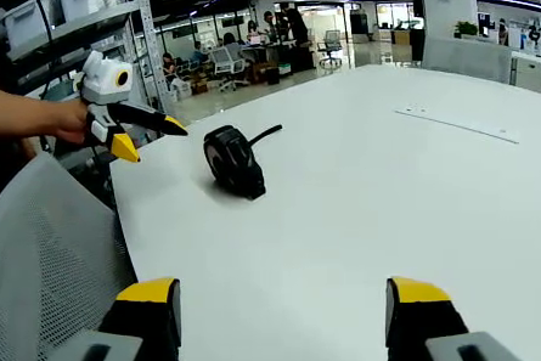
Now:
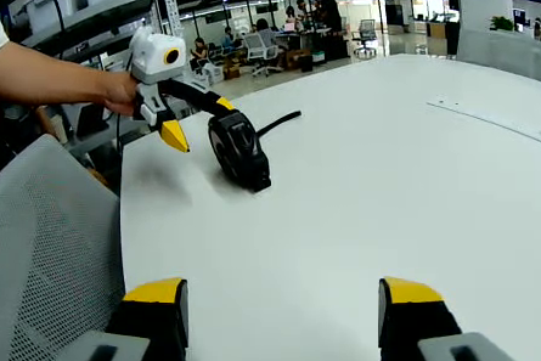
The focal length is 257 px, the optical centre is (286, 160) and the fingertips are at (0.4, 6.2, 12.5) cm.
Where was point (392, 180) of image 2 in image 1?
[372, 182]
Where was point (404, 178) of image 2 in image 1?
[383, 179]
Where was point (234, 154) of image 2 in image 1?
[231, 166]
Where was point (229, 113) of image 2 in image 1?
[224, 129]
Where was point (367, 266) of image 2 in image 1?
[360, 268]
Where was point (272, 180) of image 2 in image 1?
[266, 188]
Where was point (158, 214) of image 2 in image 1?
[162, 224]
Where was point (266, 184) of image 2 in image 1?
[262, 191]
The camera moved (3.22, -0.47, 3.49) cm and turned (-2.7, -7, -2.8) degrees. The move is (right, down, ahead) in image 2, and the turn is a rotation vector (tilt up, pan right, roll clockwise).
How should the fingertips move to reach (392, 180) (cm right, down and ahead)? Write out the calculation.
Same point in image 1: (372, 182)
Lens distortion: too large to triangulate
Estimated depth ≈ 27.6 cm
Right of the camera ≈ 12.1 cm
Down from the camera ≈ 2.3 cm
Offset = (right, down, depth) − fingertips = (12.1, 2.3, 27.6) − (0.4, 6.2, 12.5) = (11.7, -3.9, 15.1) cm
Between the fingers? no
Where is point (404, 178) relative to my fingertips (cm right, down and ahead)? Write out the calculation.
Same point in image 1: (383, 179)
Lens distortion: too large to triangulate
Estimated depth ≈ 27.5 cm
Right of the camera ≈ 13.6 cm
Down from the camera ≈ 2.0 cm
Offset = (right, down, depth) − fingertips = (13.6, 2.0, 27.5) − (0.4, 6.2, 12.5) = (13.2, -4.2, 15.0) cm
Between the fingers? no
